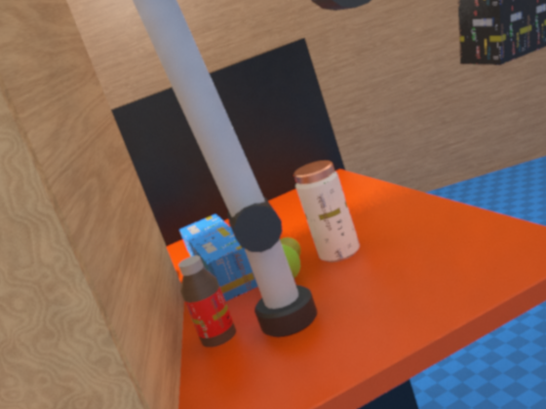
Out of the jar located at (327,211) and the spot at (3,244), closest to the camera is the spot at (3,244).
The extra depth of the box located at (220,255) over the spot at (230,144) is 20.4 cm.
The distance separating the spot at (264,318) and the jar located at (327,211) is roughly 20.6 cm.
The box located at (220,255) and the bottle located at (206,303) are 13.7 cm apart.
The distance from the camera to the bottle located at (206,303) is 83.4 cm.
